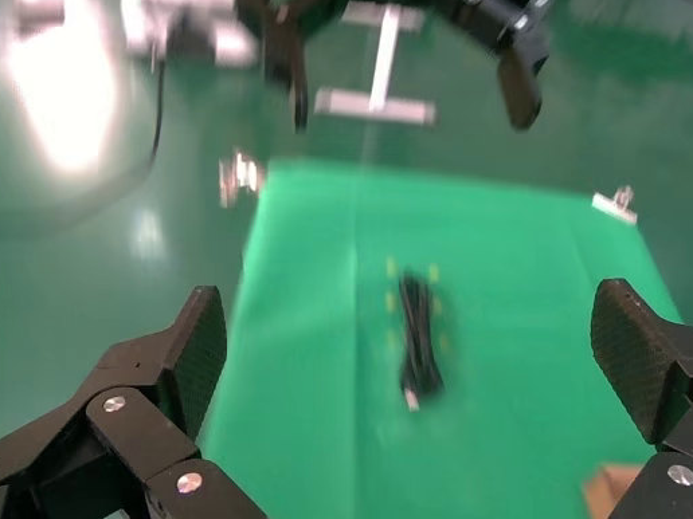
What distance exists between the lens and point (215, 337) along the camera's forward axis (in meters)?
0.141

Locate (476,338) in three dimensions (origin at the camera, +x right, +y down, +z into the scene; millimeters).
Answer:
(151, 92, 675)

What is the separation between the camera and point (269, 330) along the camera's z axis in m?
0.643

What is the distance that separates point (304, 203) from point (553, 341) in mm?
366

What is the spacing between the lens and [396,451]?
566mm

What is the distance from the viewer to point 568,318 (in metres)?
0.715

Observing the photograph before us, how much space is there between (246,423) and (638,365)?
1.607ft

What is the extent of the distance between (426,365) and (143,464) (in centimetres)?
57.1

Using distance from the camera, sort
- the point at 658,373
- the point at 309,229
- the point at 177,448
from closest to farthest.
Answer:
1. the point at 177,448
2. the point at 658,373
3. the point at 309,229

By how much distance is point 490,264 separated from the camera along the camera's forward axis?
763 mm

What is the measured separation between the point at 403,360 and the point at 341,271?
0.460 ft

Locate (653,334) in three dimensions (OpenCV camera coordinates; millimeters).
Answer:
(64, 16, 119)

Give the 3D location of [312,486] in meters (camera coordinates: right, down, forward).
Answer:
(-0.031, 0.207, 0.531)

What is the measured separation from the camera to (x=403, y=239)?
0.772 m

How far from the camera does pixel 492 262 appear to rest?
2.511 feet

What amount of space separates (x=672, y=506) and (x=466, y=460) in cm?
53.1

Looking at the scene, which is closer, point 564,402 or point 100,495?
point 100,495

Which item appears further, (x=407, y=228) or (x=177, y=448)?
(x=407, y=228)

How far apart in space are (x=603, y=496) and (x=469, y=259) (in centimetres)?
32.6

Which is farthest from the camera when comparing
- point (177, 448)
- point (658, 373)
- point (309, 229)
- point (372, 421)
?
point (309, 229)

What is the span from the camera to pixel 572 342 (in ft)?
2.259

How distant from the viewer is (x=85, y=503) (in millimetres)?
98

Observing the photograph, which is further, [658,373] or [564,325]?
[564,325]
